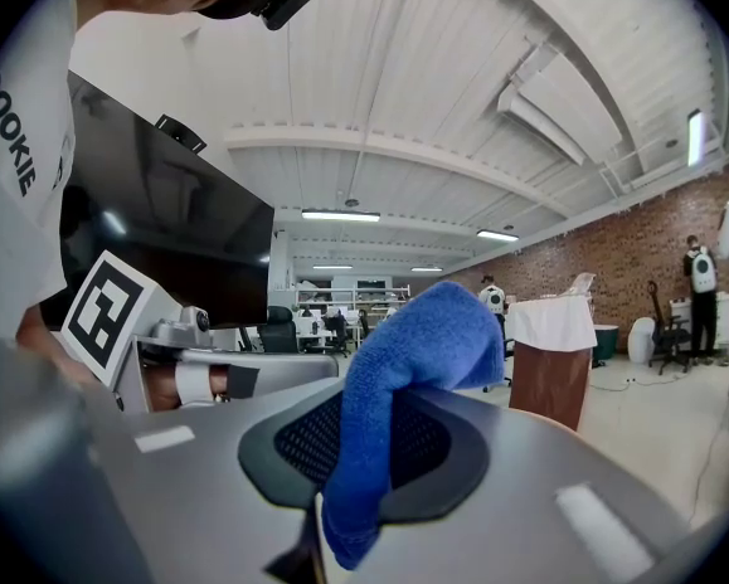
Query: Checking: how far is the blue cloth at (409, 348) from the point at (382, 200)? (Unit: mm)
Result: About 3184 millimetres apart.
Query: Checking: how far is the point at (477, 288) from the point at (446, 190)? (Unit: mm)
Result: About 3472 millimetres apart.
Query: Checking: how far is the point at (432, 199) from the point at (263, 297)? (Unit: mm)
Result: About 2892 millimetres apart.
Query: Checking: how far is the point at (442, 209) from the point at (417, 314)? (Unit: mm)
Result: About 3592 millimetres apart.
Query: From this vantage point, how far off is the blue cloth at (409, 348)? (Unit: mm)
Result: About 84 millimetres.
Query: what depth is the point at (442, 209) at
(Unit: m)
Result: The point at (442, 209) sits about 3.074 metres away.
